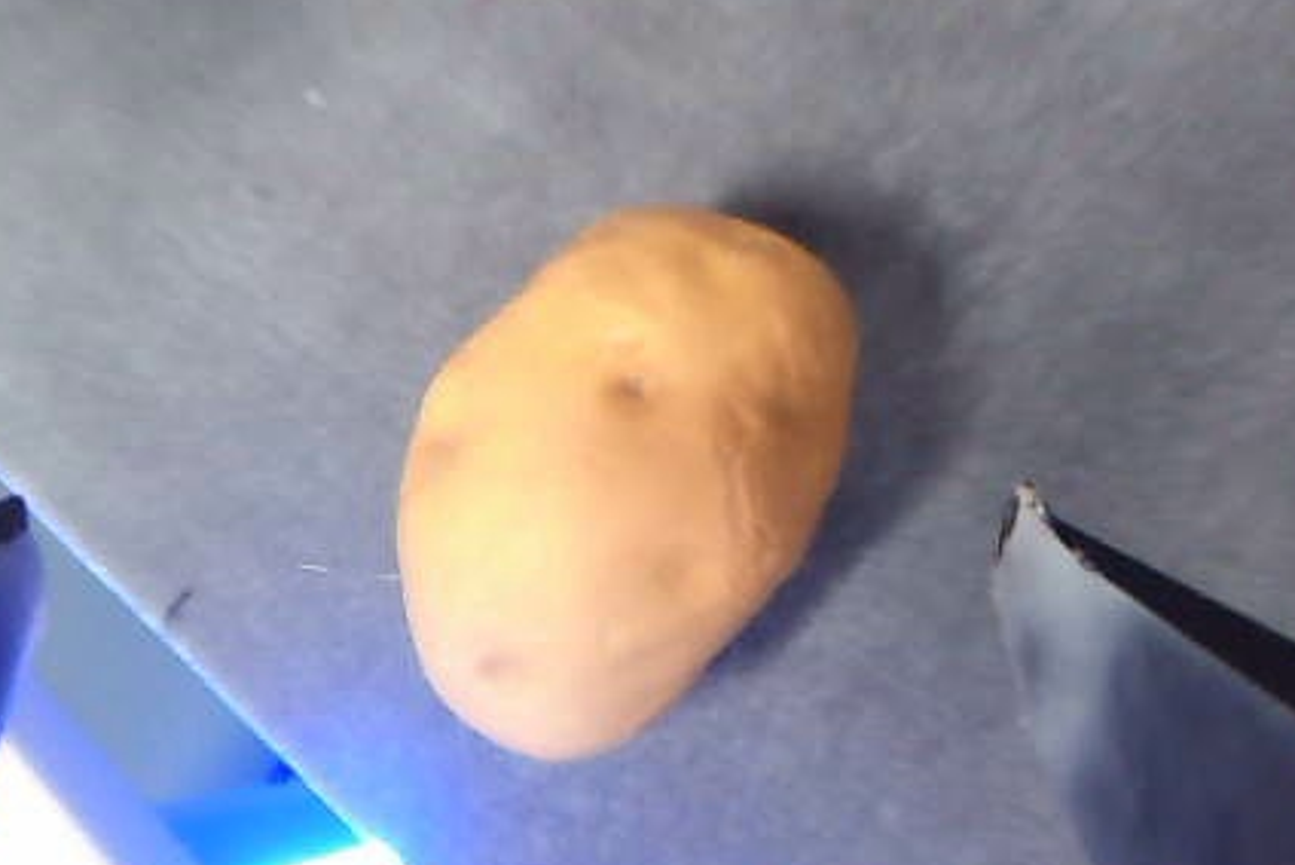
the potato at pixel (x=627, y=475) overall length:
8.9 cm
object width the potato at pixel (x=627, y=475):
6.1 cm
